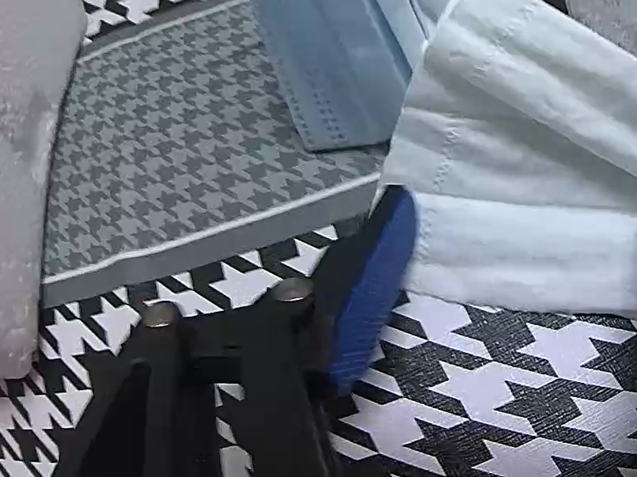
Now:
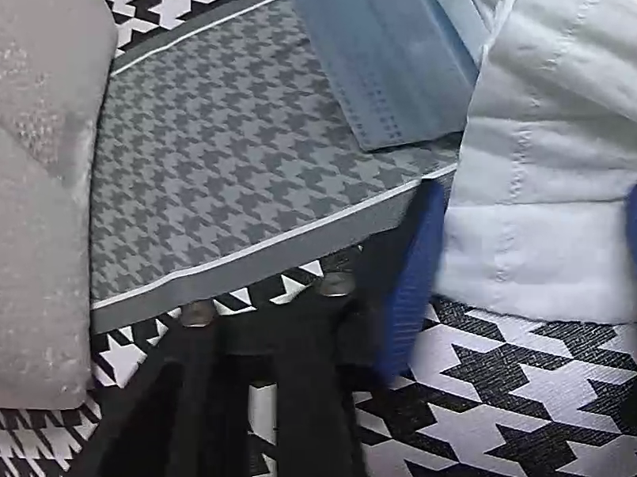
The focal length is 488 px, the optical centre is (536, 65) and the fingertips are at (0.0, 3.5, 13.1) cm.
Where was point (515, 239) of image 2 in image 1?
[438, 226]
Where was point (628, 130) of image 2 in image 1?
[551, 139]
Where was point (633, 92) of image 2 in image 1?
[557, 104]
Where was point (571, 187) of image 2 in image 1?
[494, 186]
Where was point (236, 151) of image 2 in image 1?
[189, 143]
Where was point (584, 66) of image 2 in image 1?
[511, 76]
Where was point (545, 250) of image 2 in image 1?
[467, 241]
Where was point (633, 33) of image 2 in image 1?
[560, 48]
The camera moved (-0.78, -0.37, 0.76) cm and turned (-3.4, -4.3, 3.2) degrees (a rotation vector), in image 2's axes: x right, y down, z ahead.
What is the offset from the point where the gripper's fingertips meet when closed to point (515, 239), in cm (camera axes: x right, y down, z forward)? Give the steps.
In image 1: (438, 226)
Lens distortion: too large to triangulate
Depth ≈ 11.3 cm
Right of the camera ≈ -0.5 cm
Down from the camera ≈ 4.2 cm
From the fingertips = (right, down, depth) - fingertips = (-0.5, 4.2, 11.3) - (0.0, 3.5, 13.1) = (-0.5, 0.7, -1.8) cm
If I closed now, would that point be between the fingertips? yes
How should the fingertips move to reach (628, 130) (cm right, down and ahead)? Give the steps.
In image 1: (551, 139)
Lens distortion: small
With the camera's turn undone = (551, 139) rotated by (3.4, 4.3, -3.2) degrees = (591, 108)
Parallax in x = 591 - 628 = -37 px
Pixels from centre = 591 - 536 = 55 px
Depth = (focal length * move right - pixels from centre * move ahead) / parallax = (488 * (-0.78) - 55 * 0.76) / (-37) = (-380.64 - 41.8) / (-37) = -422.44 / (-37) = 11.4 cm
Right of the camera = (x - centre x) * depth / focal length = (628 - 536) * 11.4 / 488 = 2.1 cm
Down from the camera = (y - centre y) * depth / focal length = (130 - 65) * 11.4 / 488 = 1.5 cm
From the fingertips = (right, down, depth) - fingertips = (2.1, 1.5, 11.4) - (0.0, 3.5, 13.1) = (2.1, -2.0, -1.7) cm
If I closed now, would that point be between the fingertips? no
